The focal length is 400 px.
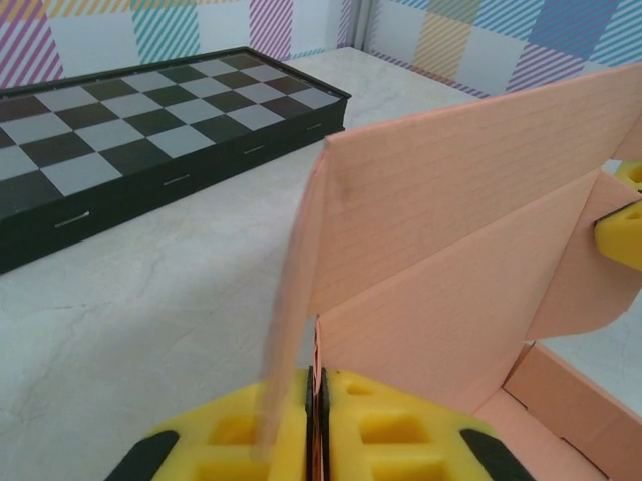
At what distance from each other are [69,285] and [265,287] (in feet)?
0.411

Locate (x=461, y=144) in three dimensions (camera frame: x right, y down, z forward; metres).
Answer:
(0.032, -0.021, 0.086)

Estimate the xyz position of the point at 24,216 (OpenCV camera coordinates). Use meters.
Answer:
(-0.179, -0.015, 0.240)

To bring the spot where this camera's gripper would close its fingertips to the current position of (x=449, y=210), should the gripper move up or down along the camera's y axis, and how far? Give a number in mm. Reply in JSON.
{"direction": "up", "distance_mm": 43}

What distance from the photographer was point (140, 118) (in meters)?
0.340

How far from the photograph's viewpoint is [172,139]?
320mm

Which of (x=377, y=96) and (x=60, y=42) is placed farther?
(x=377, y=96)

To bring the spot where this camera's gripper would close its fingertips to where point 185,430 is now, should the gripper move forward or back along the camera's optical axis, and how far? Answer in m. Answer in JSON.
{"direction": "back", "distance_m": 0.031}

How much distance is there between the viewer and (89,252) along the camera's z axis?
27.4 cm

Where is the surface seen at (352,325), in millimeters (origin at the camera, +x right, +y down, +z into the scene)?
(9, 20, 93)

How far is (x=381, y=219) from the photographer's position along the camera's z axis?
0.081m

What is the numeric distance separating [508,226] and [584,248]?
7.3cm

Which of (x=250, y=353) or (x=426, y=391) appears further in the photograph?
(x=250, y=353)

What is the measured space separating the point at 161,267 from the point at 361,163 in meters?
0.235

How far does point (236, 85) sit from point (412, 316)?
374mm

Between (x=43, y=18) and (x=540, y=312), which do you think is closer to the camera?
(x=540, y=312)

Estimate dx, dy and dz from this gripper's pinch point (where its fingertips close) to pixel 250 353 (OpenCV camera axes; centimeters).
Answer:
(-3.9, 3.0, 13.8)

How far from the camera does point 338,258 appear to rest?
0.078 m

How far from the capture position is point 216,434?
0.064m

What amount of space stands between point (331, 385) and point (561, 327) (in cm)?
16.6

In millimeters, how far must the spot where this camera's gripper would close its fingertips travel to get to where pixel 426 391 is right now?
73

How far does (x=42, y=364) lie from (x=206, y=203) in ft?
0.535

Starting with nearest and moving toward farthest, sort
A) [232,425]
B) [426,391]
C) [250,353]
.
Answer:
[232,425] < [426,391] < [250,353]

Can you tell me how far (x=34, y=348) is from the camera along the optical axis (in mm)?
217

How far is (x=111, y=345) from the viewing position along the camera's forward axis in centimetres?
22.4

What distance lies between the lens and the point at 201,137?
0.328 m

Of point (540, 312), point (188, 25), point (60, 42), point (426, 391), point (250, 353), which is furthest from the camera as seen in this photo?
point (188, 25)
